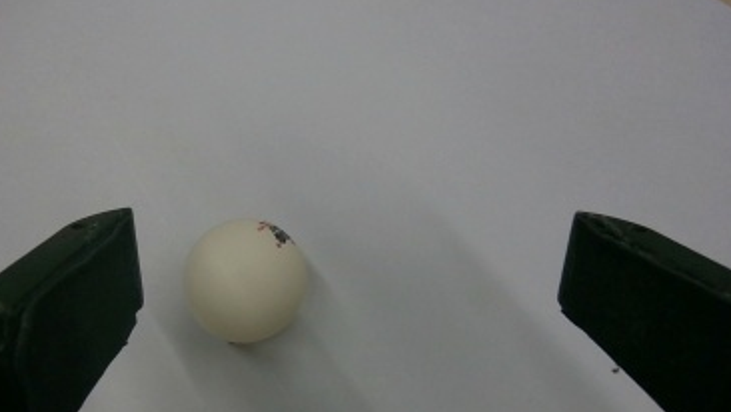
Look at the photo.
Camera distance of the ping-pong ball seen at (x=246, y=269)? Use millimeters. 129
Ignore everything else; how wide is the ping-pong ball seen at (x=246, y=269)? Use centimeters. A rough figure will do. 4
